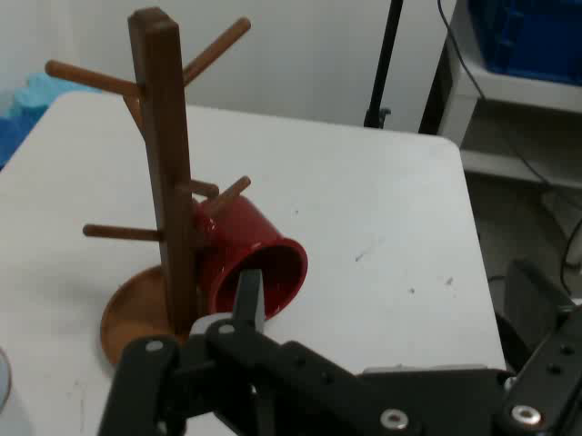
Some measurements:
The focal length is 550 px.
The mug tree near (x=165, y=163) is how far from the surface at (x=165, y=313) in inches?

around 8.0 inches

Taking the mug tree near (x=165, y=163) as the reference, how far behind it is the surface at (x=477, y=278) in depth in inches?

around 9.9 inches

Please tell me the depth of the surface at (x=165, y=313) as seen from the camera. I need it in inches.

around 20.8 inches

